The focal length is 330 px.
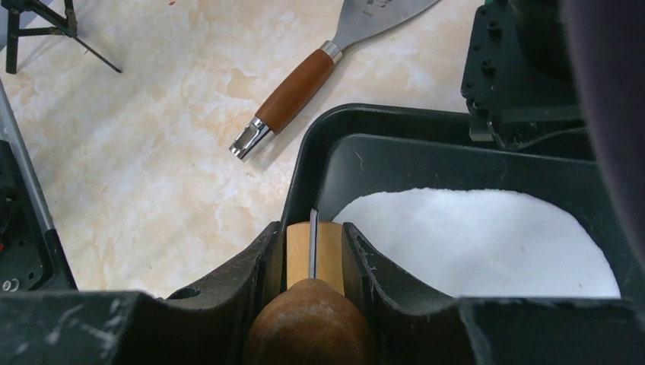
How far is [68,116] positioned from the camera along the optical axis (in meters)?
0.374

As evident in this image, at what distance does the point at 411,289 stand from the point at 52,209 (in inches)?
16.06

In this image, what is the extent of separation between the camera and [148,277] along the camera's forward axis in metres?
0.290

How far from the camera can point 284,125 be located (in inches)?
10.84

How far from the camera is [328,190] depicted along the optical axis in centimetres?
26.1

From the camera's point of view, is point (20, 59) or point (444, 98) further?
point (20, 59)

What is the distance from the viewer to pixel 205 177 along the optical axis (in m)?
0.298

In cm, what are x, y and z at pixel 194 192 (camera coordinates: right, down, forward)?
(-11.6, 0.7, 29.7)

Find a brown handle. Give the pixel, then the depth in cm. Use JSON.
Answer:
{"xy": [285, 99], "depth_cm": 26.7}

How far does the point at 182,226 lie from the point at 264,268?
0.735 ft

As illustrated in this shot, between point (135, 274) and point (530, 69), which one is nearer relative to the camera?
point (530, 69)

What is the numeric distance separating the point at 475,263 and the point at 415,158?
0.276ft

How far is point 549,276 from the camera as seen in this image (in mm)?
193

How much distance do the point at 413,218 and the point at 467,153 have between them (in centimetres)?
6.1

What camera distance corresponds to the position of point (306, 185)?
255 millimetres

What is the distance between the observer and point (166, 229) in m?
0.296

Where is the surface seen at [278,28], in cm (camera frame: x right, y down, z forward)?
(-4.3, -15.1, 31.5)

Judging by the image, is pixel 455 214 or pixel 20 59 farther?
pixel 20 59

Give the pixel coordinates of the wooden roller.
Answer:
(312,327)
